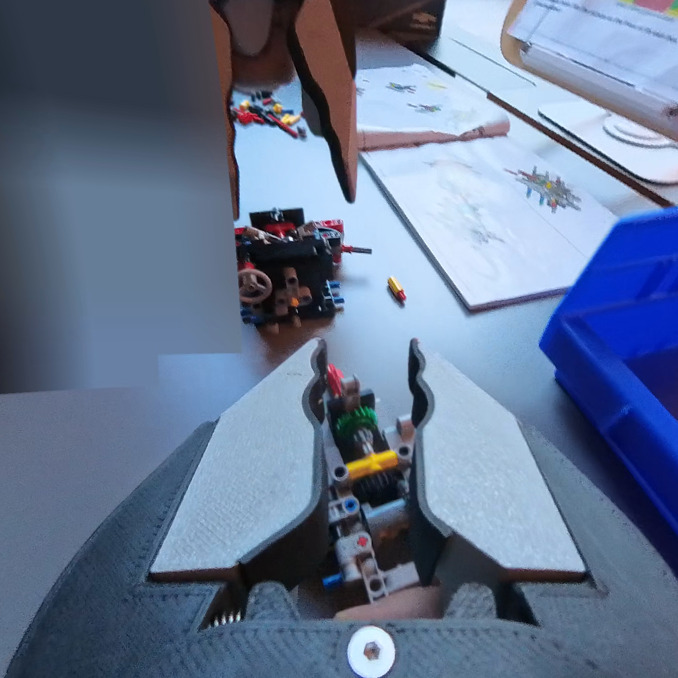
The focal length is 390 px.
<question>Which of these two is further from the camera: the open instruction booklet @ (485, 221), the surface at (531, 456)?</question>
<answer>Farther: the open instruction booklet @ (485, 221)</answer>
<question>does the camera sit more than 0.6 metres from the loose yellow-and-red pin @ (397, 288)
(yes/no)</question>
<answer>no</answer>
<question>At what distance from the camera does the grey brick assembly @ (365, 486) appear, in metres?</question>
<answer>The depth is 0.176 metres.</answer>
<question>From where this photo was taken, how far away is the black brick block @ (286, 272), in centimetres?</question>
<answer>Estimated at 25.5 centimetres.</answer>
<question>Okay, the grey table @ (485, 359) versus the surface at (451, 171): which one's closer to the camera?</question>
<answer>the grey table @ (485, 359)</answer>
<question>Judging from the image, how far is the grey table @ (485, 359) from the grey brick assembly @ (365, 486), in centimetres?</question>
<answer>I'd say 12.8 centimetres.</answer>
